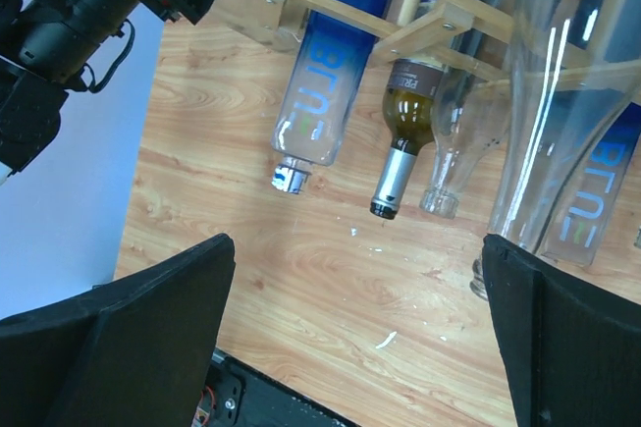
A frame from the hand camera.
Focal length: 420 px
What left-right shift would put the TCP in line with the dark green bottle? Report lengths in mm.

44 mm right

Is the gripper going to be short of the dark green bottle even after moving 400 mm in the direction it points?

no

